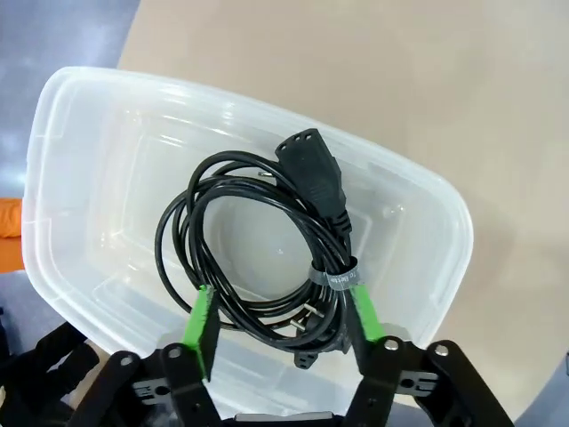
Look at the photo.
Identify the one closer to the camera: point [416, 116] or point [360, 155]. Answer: Point [360, 155]
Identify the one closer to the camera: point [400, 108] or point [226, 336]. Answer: Point [400, 108]
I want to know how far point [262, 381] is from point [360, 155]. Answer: About 20.0 centimetres
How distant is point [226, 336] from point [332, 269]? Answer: About 15.8 centimetres
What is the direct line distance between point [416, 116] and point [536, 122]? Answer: About 12.2 centimetres
